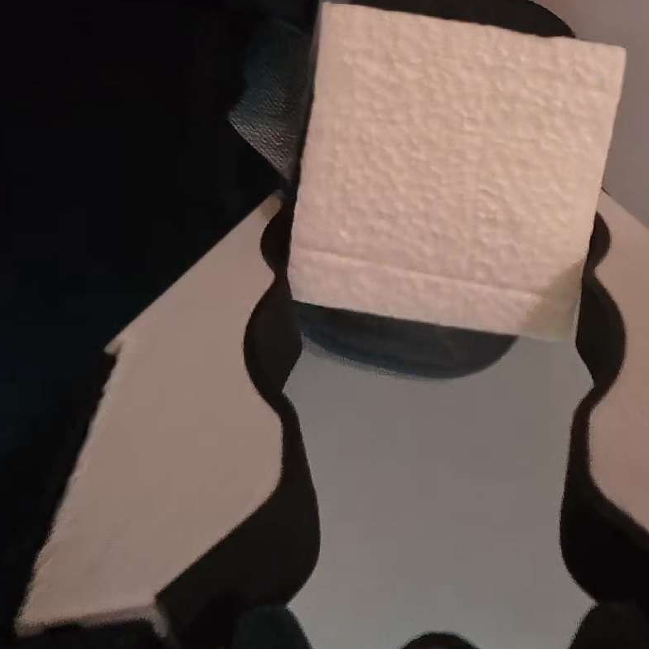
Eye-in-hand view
[request] Which of pixel (604, 510) and pixel (595, 338) is at the greater distance from the camera?
[reply] Pixel (595, 338).
[request] Compare the depth of pixel (479, 155) and pixel (239, 610); which is closer to the camera?
[reply] That would be pixel (239, 610).
[request] From the camera's point of view, which is nearer: pixel (74, 553) or pixel (529, 355)?
[reply] Pixel (74, 553) sits closer.
[request] Could you tell me how far apart pixel (236, 378) and pixel (604, 510) really are, in millimeters?
[reply] Close to 47 millimetres.
[request] does pixel (236, 378) exceed 200 millimetres in distance from the camera
[reply] No
[request] Estimate, in the real 3D scene, the distance from pixel (74, 553) to pixel (239, 610). I need it in millimeters.
[reply] Around 17 millimetres, point to point.
